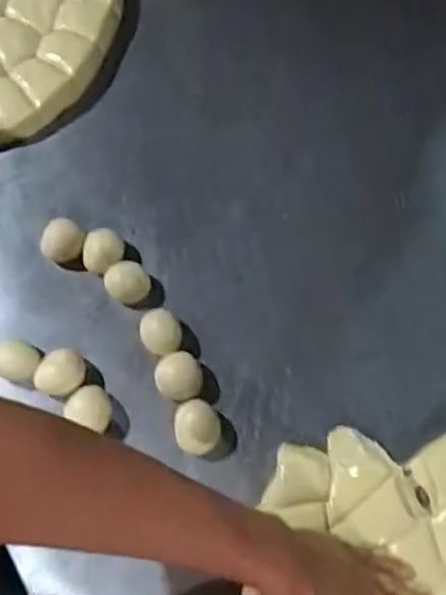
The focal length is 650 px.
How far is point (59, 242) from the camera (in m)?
0.57
